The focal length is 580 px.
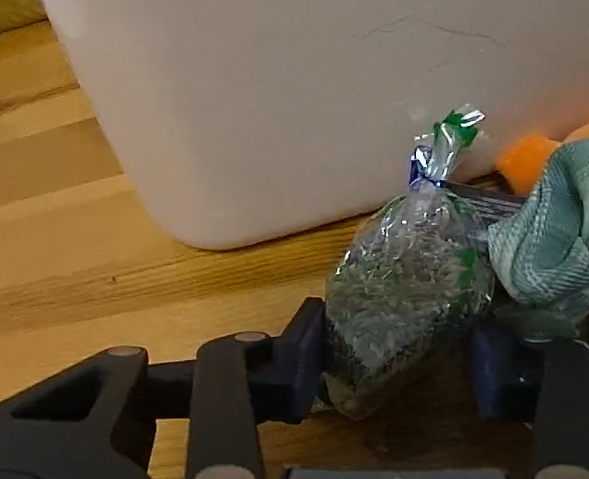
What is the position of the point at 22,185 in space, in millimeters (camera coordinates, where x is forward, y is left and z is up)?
(259, 134, 22)

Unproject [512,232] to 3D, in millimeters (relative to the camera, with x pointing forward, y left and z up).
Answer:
(131, -51, 1)

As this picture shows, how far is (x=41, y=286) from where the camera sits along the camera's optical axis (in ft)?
0.72

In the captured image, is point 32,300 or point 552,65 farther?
point 32,300

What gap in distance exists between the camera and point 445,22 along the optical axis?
0.14 metres

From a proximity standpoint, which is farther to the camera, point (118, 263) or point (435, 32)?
point (118, 263)

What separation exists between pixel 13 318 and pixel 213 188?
10.5cm

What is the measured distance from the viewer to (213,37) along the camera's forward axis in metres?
0.13

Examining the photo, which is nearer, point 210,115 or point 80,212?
point 210,115

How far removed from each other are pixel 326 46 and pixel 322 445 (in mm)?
112

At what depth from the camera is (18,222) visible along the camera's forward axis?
0.24 metres

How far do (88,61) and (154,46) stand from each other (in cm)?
2.2

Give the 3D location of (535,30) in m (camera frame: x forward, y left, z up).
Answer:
(0.152, -0.070, 0.061)

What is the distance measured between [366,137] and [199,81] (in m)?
0.06

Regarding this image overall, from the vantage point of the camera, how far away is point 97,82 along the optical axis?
0.15 metres

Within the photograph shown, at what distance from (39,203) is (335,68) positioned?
16.7 cm

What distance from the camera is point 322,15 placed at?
134 millimetres

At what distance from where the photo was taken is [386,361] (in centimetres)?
13.0

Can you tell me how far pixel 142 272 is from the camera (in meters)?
0.22

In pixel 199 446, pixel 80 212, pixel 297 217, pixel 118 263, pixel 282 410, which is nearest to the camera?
pixel 199 446

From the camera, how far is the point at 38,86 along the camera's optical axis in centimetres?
31.5

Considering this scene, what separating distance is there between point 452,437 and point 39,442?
0.399 feet

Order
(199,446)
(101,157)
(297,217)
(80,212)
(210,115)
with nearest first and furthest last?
1. (199,446)
2. (210,115)
3. (297,217)
4. (80,212)
5. (101,157)
